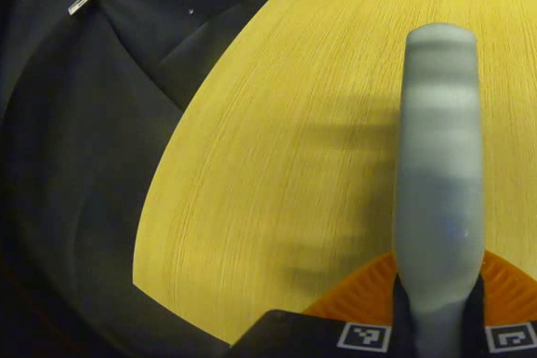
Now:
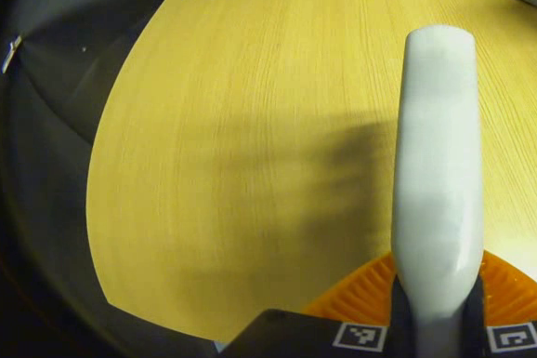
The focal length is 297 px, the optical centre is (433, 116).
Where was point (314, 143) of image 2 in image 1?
hidden
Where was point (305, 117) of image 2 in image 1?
hidden
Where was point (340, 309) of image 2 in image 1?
on the gripper
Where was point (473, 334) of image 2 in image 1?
on the gripper
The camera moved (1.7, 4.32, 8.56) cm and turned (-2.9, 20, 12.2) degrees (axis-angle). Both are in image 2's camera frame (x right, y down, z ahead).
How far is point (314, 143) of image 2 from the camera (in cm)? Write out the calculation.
Match in image 1: hidden, so can't triangulate
Estimated depth ≈ 26.4 cm
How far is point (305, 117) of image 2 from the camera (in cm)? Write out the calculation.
Match in image 1: hidden, so can't triangulate
Estimated depth ≈ 27.9 cm
